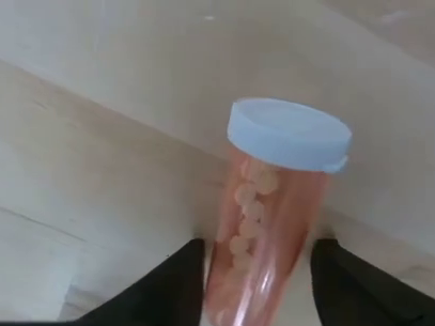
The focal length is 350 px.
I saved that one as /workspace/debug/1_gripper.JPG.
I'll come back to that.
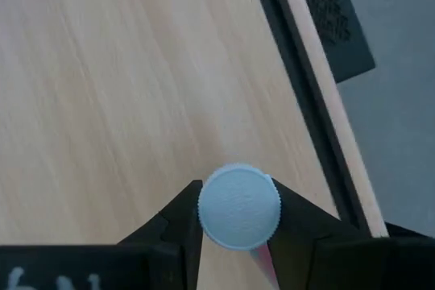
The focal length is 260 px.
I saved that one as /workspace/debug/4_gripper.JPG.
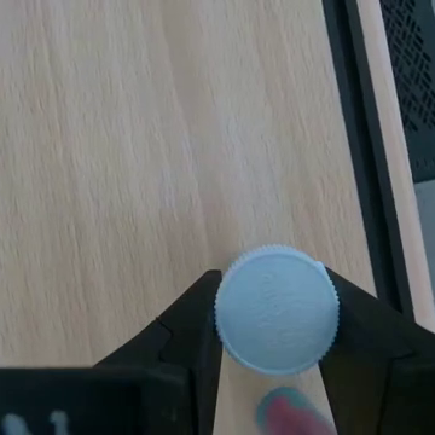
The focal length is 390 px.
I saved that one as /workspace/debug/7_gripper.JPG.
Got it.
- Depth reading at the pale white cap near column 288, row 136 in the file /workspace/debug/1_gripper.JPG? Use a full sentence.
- The pale white cap near column 288, row 136 in the file /workspace/debug/1_gripper.JPG is at a depth of 7.7 cm.
